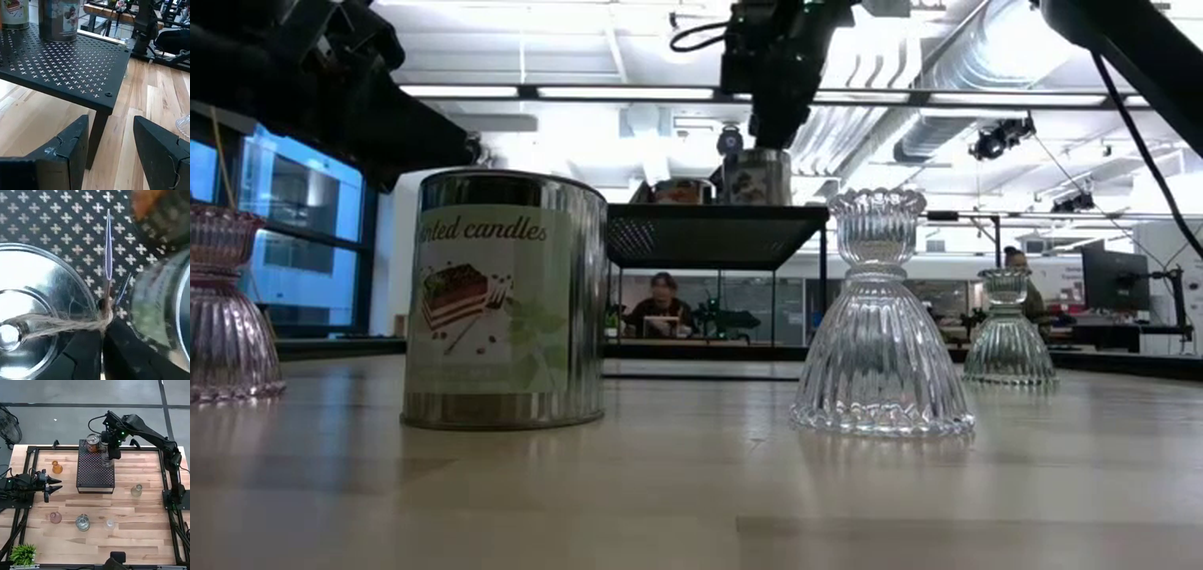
The surface at [108, 351] is at a depth of 86 mm.
From the lens, the surface at [188, 361] is about 110 mm away.
Relative to the surface at [6, 371], the surface at [123, 195] is further back by 53 mm.
